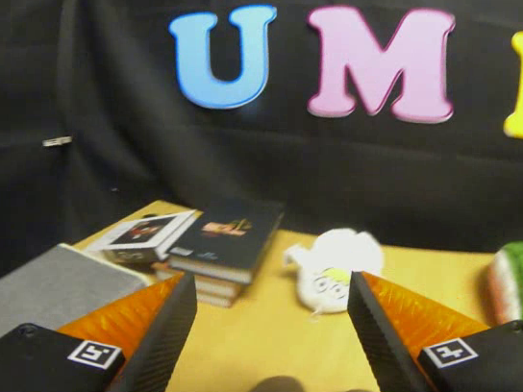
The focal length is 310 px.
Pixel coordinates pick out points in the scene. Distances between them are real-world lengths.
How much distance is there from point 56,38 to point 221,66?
772 millimetres

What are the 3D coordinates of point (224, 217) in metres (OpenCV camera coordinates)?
(-0.080, 0.055, 0.679)

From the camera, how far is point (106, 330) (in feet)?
0.317

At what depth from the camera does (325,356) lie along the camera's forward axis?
0.435 m

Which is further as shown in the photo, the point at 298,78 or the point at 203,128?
the point at 203,128

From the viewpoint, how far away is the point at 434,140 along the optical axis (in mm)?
683

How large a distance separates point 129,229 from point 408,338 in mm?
742

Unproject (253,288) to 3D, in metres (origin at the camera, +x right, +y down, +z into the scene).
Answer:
(-0.018, 0.217, 0.618)

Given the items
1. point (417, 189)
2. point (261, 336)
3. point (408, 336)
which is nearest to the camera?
point (408, 336)

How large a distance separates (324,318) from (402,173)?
46.1 cm

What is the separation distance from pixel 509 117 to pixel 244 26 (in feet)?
2.457

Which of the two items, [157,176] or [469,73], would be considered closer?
[469,73]

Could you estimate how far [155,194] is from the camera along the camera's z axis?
3.572ft

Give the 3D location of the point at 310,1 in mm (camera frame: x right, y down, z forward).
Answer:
(114, -542, 627)

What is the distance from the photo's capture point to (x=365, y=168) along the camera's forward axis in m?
0.780

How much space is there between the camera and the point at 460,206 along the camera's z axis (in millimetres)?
723

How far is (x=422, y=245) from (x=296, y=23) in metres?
0.772

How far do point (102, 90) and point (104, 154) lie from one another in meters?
0.270

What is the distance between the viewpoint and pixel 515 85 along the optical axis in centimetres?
53.7

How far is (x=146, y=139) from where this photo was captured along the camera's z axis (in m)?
0.968

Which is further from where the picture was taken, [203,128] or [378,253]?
[203,128]

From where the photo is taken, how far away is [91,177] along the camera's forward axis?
3.723ft

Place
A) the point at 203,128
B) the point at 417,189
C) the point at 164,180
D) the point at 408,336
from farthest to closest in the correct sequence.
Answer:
the point at 164,180 → the point at 203,128 → the point at 417,189 → the point at 408,336
